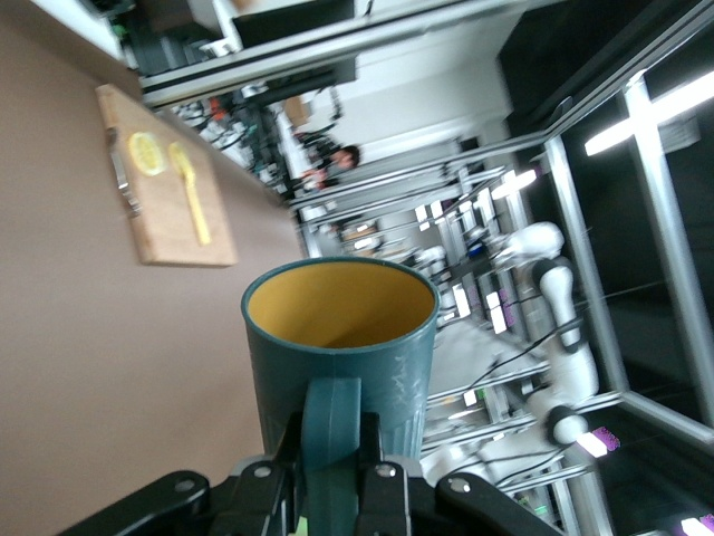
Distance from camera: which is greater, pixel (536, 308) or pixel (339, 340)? Pixel (536, 308)
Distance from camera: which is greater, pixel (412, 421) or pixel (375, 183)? Pixel (375, 183)
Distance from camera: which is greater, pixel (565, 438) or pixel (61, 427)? Pixel (565, 438)
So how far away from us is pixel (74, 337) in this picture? 396 mm
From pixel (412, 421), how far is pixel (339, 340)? 62 mm
